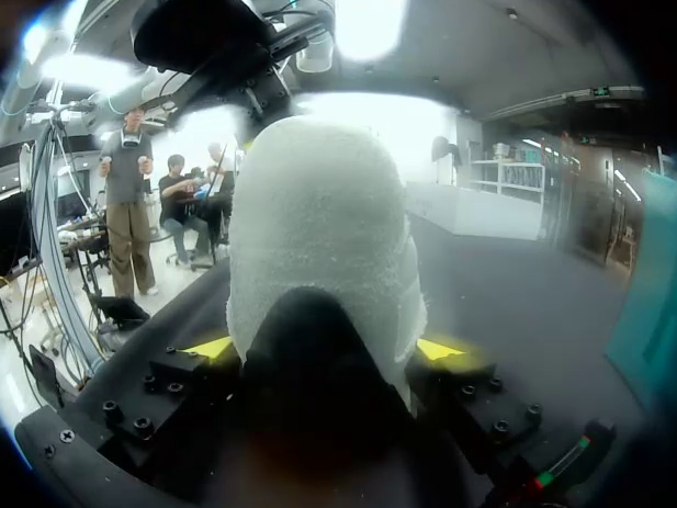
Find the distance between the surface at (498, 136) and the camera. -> 360 centimeters
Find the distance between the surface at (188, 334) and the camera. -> 14 centimeters
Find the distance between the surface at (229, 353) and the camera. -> 8 centimeters
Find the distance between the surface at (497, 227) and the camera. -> 45 centimeters
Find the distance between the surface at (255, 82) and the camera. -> 11 centimeters
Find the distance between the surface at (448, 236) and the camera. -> 43 centimeters
